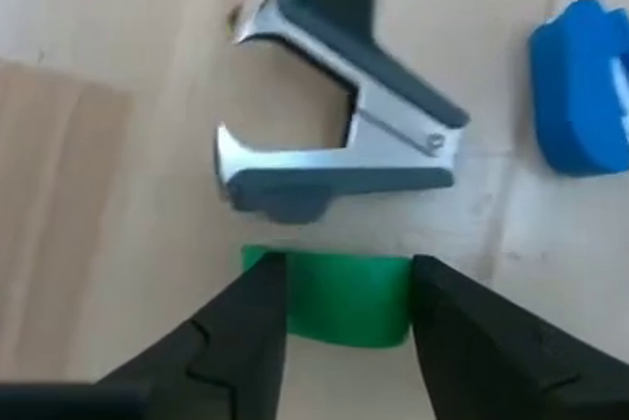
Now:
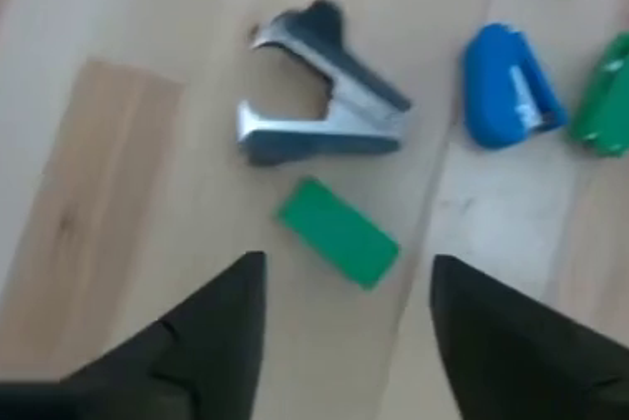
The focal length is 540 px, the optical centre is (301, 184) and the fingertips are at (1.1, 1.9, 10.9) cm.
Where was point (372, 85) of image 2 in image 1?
[410, 93]
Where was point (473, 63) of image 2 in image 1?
[549, 58]
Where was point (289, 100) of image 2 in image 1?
[292, 118]
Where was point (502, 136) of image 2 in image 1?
[599, 162]
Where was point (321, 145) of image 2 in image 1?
[339, 184]
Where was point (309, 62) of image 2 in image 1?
[320, 61]
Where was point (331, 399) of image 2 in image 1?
out of view
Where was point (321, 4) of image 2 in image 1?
out of view
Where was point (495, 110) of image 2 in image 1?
[589, 123]
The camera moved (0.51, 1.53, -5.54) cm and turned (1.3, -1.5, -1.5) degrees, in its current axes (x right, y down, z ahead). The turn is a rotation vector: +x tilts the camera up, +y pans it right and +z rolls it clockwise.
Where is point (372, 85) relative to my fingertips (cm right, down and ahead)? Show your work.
Match in image 1: (410, 93)
Lens distortion: small
Without the rotation = (410, 93) rotated by (-1.3, 1.5, 1.5) degrees = (427, 108)
Disparity in x = 427 - 372 = 55 px
Pixels from centre = 427 - 301 = 126 px
Depth = (focal length * move right - pixels from centre * move ahead) / disparity = (540 * 0.51 - 126 * (-5.54)) / 55 = (275.4 - (-698.04)) / 55 = 973.44 / 55 = 17.7 cm
Right of the camera = (x - centre x) * depth / focal length = (372 - 301) * 17.7 / 540 = 2.3 cm
Down from the camera = (y - centre y) * depth / focal length = (85 - 184) * 17.7 / 540 = -3.2 cm
Offset = (right, down, depth) - fingertips = (2.3, -3.2, 17.7) - (1.1, 1.9, 10.9) = (1.2, -5.1, 6.8) cm
Between the fingers? no
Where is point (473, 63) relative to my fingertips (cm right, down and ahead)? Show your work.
Match in image 1: (549, 58)
Lens distortion: small
Without the rotation = (549, 58) rotated by (-1.3, 1.5, 1.5) degrees = (568, 76)
Disparity in x = 568 - 473 = 95 px
Pixels from centre = 568 - 301 = 267 px
Depth = (focal length * move right - pixels from centre * move ahead) / disparity = (540 * 0.51 - 267 * (-5.54)) / 95 = (275.4 - (-1479.18)) / 95 = 1754.58 / 95 = 18.5 cm
Right of the camera = (x - centre x) * depth / focal length = (473 - 301) * 18.5 / 540 = 5.9 cm
Down from the camera = (y - centre y) * depth / focal length = (63 - 184) * 18.5 / 540 = -4.1 cm
Offset = (right, down, depth) - fingertips = (5.9, -4.1, 18.5) - (1.1, 1.9, 10.9) = (4.8, -6.0, 7.6) cm
Between the fingers? no
